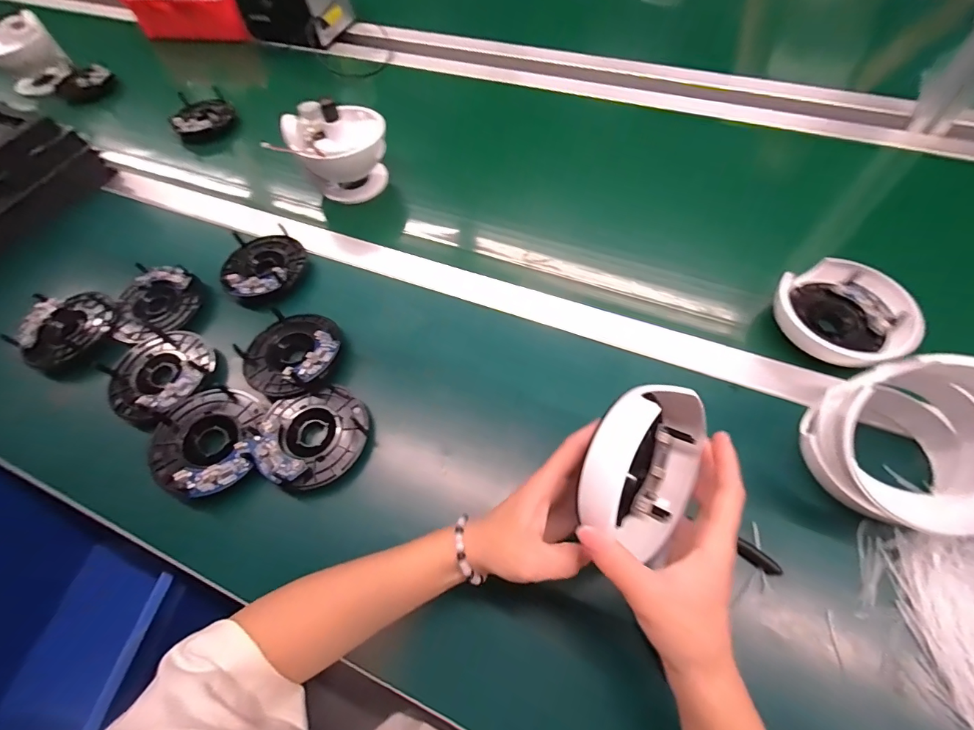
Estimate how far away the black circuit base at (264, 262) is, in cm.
50.1
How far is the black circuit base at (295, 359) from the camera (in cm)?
43.2
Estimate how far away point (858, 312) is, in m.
0.40
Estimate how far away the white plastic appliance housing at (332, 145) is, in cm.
56.0
